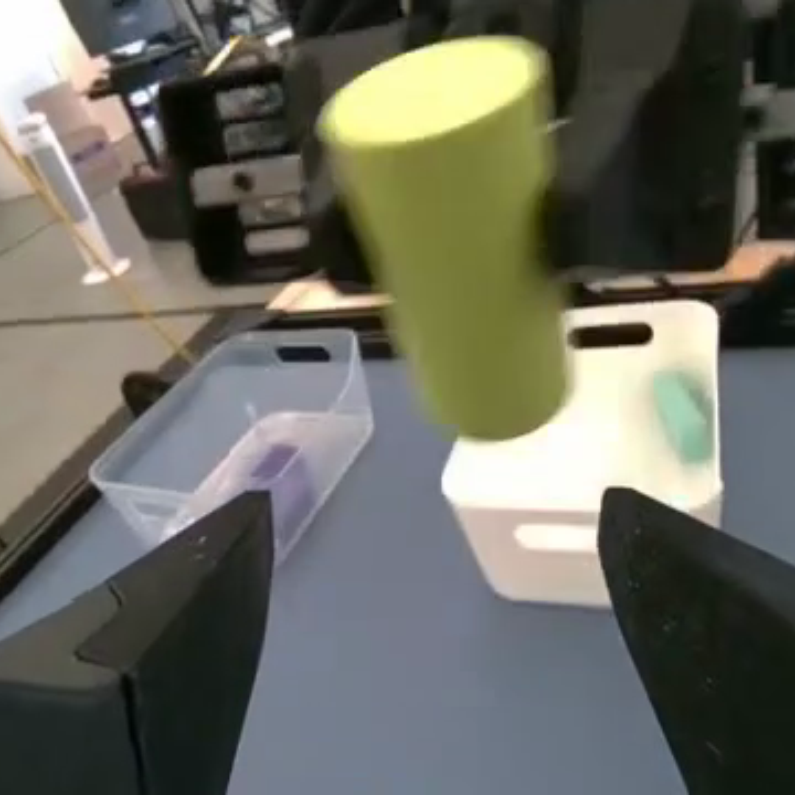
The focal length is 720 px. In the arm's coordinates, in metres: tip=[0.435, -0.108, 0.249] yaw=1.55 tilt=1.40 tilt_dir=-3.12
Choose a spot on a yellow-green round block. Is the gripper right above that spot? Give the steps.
Yellow-green round block: pixel (451, 232)
Where the gripper would land: below the picture
Offset right in the picture ~ 0.011 m
Offset up in the picture ~ 0.008 m
Picture right, in the arm's axes = (cos(yaw), sin(yaw)) = (cos(1.55), sin(1.55)) = (0.021, 1.000)
Picture up, in the arm's axes = (-sin(yaw), cos(yaw)) = (-1.000, 0.021)
Move = offset right * picture right + offset up * picture up = 0.011 * (0.021, 1.000) + 0.008 * (-1.000, 0.021) = (-0.008, 0.011) m
Goal = tip + move = (0.435, -0.108) + (-0.008, 0.011) = (0.427, -0.097) m
Length of the move = sqrt((-0.008)**2 + 0.011**2) = 0.014 m
Lined up (within 0.02 m)? 0.014 < 0.02, so yes
